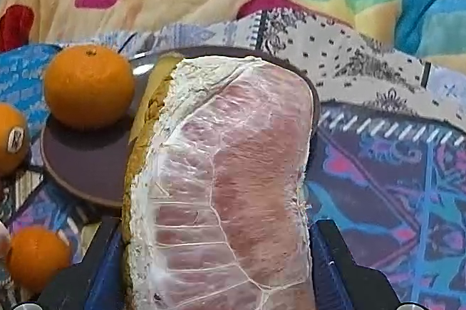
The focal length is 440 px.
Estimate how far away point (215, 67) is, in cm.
12.8
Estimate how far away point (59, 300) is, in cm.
8.1
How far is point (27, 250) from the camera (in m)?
0.198
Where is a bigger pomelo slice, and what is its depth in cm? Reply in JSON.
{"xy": [221, 296], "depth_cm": 9.7}
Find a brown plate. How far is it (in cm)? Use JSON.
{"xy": [86, 164], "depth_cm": 28.1}
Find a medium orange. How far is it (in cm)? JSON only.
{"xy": [90, 87], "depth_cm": 28.5}
